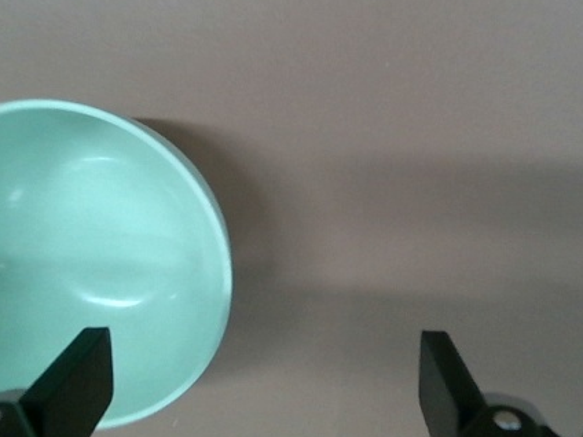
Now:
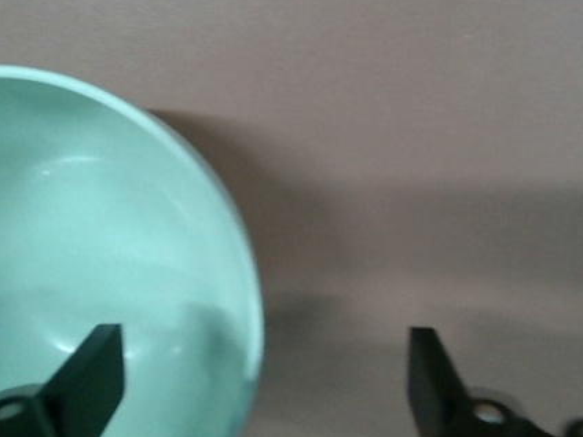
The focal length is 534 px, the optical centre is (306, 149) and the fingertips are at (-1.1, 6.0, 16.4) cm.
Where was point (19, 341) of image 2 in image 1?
[54, 293]
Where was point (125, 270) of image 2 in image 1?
[133, 239]
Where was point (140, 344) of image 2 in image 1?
[146, 294]
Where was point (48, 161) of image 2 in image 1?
[72, 160]
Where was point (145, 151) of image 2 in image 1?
[146, 153]
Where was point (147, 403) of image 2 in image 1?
[153, 337]
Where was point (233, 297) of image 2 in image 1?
[213, 260]
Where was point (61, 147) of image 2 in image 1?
[82, 150]
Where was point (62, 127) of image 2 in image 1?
[82, 135]
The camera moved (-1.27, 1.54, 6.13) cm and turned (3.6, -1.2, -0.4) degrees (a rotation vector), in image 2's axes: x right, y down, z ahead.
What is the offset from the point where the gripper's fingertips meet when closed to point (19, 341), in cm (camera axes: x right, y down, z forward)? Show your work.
Match in image 1: (54, 293)
Lens distortion: small
Without the rotation = (54, 293) rotated by (-3.6, 1.2, 0.4) degrees = (62, 326)
Disparity in x = 62 - 19 = 43 px
Pixels from centre = 62 - 306 = -244 px
Depth = (focal length * move right - pixels from centre * move ahead) / disparity = (534 * (-1.27) - (-244) * 6.13) / 43 = (-678.18 - (-1495.72)) / 43 = 817.54 / 43 = 19.0 cm
Right of the camera ~ -10.3 cm
Down from the camera ~ 7.0 cm
Offset = (right, down, depth) - fingertips = (-10.3, 7.0, 19.0) - (-1.1, 6.0, 16.4) = (-9.2, 1.0, 2.6) cm
Is that point where the fingertips would close? no
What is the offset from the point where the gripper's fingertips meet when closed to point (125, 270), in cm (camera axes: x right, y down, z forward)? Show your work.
Match in image 1: (133, 239)
Lens distortion: small
Without the rotation = (133, 239) rotated by (-3.6, 1.2, 0.4) degrees = (142, 272)
Disparity in x = 142 - 125 = 17 px
Pixels from centre = 142 - 306 = -164 px
Depth = (focal length * move right - pixels from centre * move ahead) / disparity = (534 * (-1.27) - (-164) * 6.13) / 17 = (-678.18 - (-1005.32)) / 17 = 327.14 / 17 = 19.2 cm
Right of the camera = (x - centre x) * depth / focal length = (125 - 306) * 19.2 / 534 = -6.5 cm
Down from the camera = (y - centre y) * depth / focal length = (270 - 149) * 19.2 / 534 = 4.4 cm
Offset = (right, down, depth) - fingertips = (-6.5, 4.4, 19.2) - (-1.1, 6.0, 16.4) = (-5.4, -1.6, 2.8) cm
Is that point where the fingertips would close? no
